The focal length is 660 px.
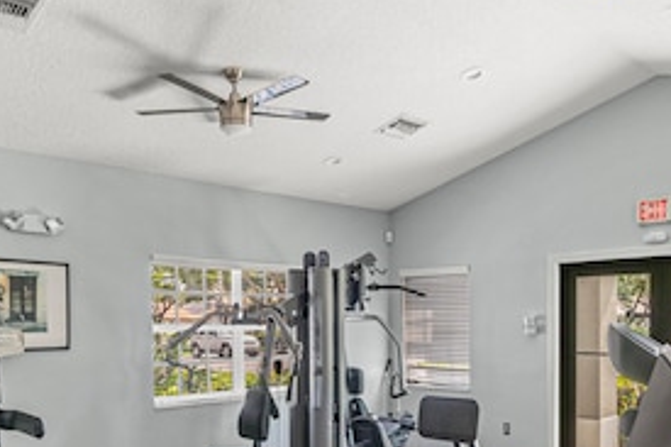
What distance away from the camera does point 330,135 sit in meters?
5.57

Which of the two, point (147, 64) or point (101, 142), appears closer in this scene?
point (147, 64)

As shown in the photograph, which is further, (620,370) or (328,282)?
(328,282)

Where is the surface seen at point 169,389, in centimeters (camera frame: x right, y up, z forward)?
(-142, -148, 578)

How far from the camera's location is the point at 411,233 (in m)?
7.42

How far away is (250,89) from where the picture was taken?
4642 mm

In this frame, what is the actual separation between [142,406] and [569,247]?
13.1 ft

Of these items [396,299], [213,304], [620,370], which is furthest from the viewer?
[396,299]

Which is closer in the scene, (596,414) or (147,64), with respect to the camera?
(147,64)

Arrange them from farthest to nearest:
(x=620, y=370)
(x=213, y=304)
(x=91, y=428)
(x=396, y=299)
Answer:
(x=396, y=299), (x=213, y=304), (x=91, y=428), (x=620, y=370)

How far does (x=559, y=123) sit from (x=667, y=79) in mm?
976

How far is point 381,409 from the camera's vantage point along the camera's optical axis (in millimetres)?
7225

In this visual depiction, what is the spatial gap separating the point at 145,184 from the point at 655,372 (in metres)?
4.57

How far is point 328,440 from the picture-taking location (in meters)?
5.05

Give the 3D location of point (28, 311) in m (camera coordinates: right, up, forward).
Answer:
(-2.21, -0.68, 5.03)

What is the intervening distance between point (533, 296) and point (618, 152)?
1.49 meters

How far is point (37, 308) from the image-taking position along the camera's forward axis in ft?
16.7

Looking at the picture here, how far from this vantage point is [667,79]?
5.53 meters

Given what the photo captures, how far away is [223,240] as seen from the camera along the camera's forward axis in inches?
246

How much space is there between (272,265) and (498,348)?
2.38 metres

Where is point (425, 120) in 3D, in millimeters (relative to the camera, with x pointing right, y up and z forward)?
(768, 790, 5603)

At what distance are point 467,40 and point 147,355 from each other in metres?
3.49

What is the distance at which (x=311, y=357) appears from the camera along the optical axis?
523cm
